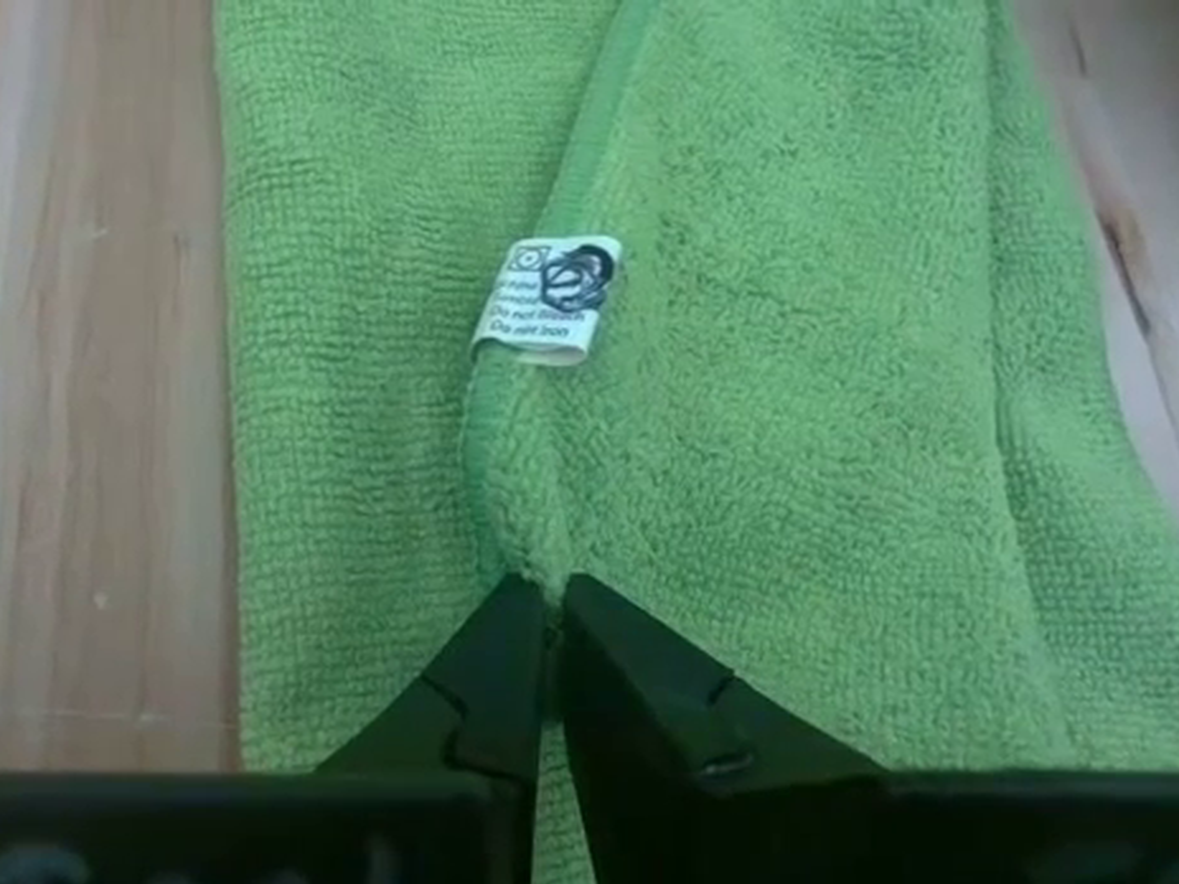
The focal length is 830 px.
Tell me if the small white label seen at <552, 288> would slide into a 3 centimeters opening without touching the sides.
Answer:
Yep
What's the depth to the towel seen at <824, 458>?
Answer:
Around 131 millimeters
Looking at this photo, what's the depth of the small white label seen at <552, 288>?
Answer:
Around 121 millimeters
